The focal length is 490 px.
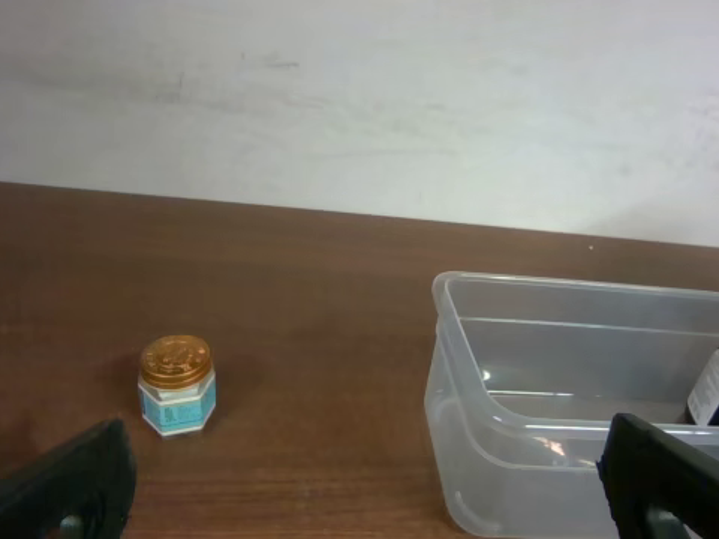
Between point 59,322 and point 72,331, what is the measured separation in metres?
0.017

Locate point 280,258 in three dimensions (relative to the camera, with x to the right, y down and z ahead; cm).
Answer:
(-8.2, -1.2, 51.1)

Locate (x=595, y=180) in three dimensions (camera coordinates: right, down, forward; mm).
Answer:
(316, -119, 639)

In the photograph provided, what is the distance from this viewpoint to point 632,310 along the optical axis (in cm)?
33.1

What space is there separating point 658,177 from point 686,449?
27.03 inches

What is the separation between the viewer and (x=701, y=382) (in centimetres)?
34.0

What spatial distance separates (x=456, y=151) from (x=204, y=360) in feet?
1.418

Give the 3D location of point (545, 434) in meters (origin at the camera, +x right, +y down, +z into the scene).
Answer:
(0.082, 0.073, 0.211)

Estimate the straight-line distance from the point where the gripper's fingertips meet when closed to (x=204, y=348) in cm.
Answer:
22.2

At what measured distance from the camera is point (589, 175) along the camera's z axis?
25.05 inches

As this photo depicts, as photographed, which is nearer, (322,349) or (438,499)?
(438,499)

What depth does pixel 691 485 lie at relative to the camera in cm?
6.9

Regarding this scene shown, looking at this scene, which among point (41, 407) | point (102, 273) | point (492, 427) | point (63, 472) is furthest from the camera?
point (102, 273)

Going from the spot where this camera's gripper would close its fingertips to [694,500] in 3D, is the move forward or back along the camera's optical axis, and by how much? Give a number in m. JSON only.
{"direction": "back", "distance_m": 0.027}

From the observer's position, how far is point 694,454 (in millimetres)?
74

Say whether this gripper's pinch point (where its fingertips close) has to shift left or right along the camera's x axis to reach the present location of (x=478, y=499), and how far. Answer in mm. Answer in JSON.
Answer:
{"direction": "right", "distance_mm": 60}

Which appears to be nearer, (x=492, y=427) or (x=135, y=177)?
(x=492, y=427)

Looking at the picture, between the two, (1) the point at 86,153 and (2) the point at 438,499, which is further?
(1) the point at 86,153

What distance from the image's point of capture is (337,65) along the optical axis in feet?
1.802

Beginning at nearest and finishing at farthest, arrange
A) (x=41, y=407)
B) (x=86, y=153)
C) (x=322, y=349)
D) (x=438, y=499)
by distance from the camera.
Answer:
(x=438, y=499), (x=41, y=407), (x=322, y=349), (x=86, y=153)

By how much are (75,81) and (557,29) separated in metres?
0.542

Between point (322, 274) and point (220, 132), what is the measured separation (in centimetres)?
22.6

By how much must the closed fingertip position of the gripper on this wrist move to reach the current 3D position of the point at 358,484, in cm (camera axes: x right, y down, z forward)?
(-0.2, 9.2, 19.0)

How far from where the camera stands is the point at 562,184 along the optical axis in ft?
2.098

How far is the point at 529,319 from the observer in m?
0.330

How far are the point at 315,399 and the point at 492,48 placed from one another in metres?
0.442

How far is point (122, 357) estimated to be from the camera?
35.5cm
